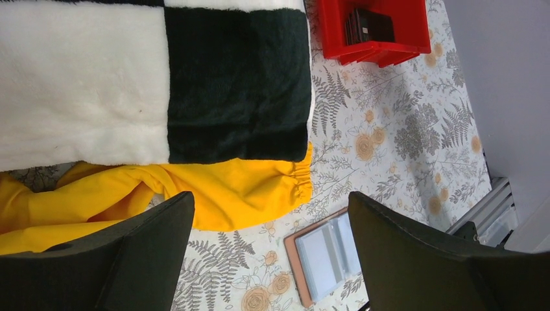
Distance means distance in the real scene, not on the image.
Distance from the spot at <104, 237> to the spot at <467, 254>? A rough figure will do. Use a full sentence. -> The actual distance between the spot at <467, 254> and the spot at <104, 237> is close to 4 in.
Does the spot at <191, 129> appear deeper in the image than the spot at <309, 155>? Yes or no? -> No.
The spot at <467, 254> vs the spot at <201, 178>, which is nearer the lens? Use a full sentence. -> Measured from the camera, the closer of the spot at <467, 254> and the spot at <201, 178> is the spot at <467, 254>.
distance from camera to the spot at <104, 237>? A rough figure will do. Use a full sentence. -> The spot at <104, 237> appears at a camera distance of 3 in.
